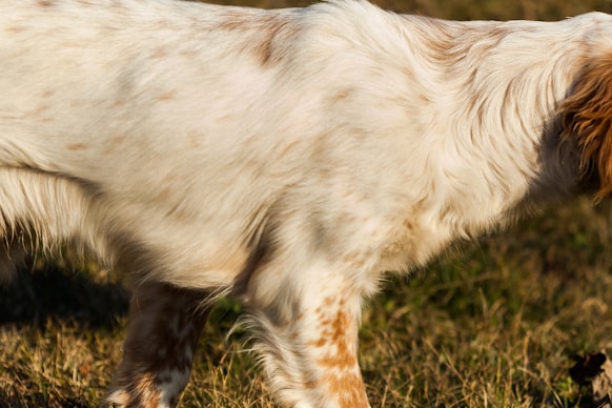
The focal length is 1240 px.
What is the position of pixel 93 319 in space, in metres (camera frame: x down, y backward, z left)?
(0.38, -4.15, 0.71)

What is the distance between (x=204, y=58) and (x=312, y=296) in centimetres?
63

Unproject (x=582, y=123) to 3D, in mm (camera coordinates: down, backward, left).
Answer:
(-193, -2986, -663)

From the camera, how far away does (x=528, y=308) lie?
4323 mm

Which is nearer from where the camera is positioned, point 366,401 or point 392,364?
point 366,401

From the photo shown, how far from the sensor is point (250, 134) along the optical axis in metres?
2.94

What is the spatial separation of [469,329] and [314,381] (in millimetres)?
1332

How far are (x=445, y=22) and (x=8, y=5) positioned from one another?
1.12m

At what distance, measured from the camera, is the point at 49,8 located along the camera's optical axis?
2.99m

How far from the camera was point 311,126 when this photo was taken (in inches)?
115

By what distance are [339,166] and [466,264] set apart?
5.67ft

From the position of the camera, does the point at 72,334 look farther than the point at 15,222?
Yes

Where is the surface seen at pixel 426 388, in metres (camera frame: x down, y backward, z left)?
(0.55, -3.72, -0.36)

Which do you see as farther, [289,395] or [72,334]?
[72,334]

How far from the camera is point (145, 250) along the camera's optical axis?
10.1 ft

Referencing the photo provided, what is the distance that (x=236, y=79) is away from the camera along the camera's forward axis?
9.75ft

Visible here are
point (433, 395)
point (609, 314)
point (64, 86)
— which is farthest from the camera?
point (609, 314)

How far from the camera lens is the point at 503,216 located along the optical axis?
124 inches

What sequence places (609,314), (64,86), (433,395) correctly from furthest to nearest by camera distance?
(609,314), (433,395), (64,86)

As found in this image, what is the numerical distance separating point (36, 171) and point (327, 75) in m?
0.74

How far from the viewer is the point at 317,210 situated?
2900mm

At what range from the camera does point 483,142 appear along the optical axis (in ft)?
9.94

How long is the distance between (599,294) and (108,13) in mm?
2242
